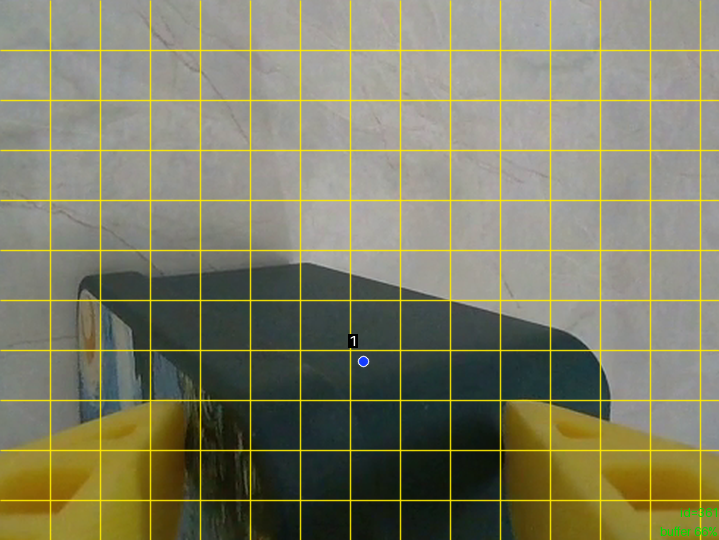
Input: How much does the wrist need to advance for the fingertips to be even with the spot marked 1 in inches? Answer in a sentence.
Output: Moving straight along its axis, the tool tip reaches the level of the spot marked 1 after 0.4 inches.
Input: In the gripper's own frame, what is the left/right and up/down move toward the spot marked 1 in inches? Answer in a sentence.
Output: To face the spot marked 1 head-on, the hand should translate 0.1 inches right and 0.2 inches up.
